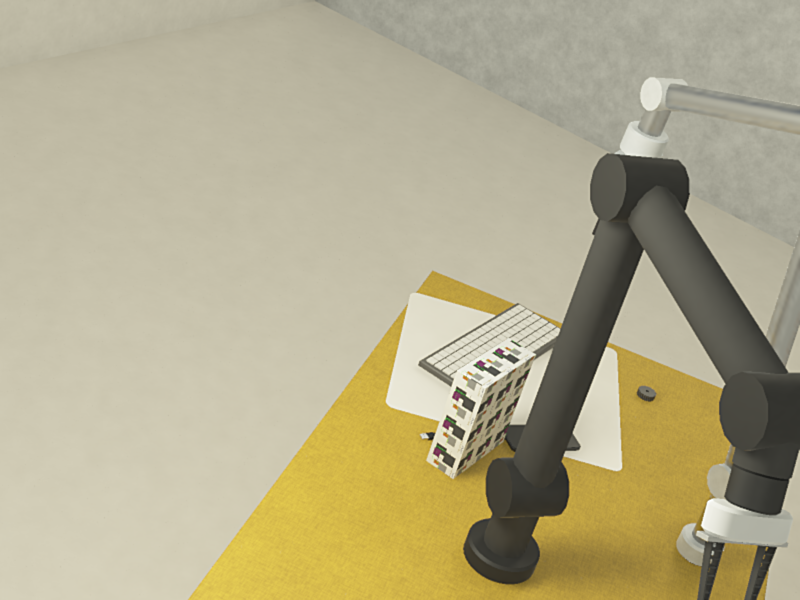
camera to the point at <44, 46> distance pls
508 cm

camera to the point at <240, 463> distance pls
338 cm

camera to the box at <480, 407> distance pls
208 cm

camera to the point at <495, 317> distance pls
259 cm

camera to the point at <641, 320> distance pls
457 cm

